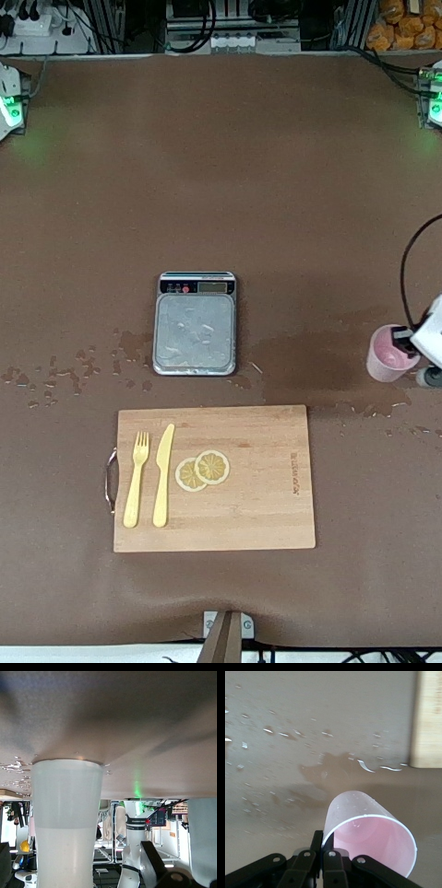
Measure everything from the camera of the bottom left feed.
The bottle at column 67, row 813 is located 3.0 cm from the end effector's fingertips.
